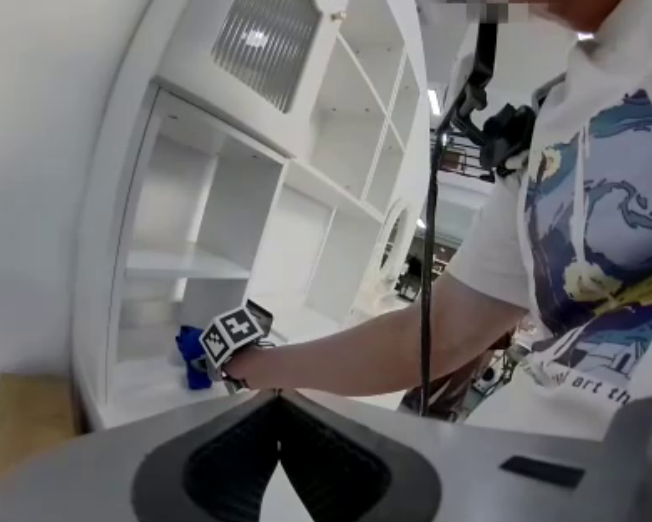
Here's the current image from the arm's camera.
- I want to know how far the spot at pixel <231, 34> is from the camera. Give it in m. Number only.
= 0.269
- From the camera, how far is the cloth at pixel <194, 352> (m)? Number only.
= 0.453
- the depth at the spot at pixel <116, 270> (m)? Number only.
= 0.267
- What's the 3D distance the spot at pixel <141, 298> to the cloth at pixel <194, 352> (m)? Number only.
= 0.224
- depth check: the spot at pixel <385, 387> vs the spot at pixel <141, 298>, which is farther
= spot at pixel <141, 298>
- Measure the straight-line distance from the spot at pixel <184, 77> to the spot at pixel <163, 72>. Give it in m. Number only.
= 0.029
